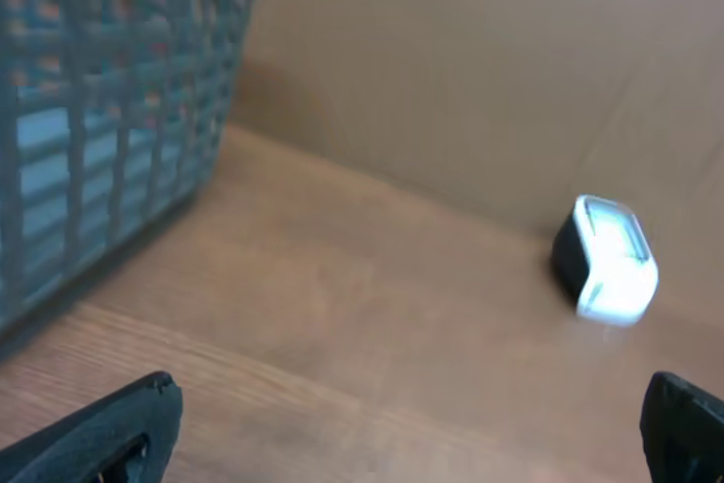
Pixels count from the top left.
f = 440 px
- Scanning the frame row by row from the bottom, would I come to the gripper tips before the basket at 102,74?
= yes
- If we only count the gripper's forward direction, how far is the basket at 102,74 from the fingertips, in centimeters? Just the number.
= 14.9
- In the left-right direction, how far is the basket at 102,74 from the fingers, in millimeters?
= left 144
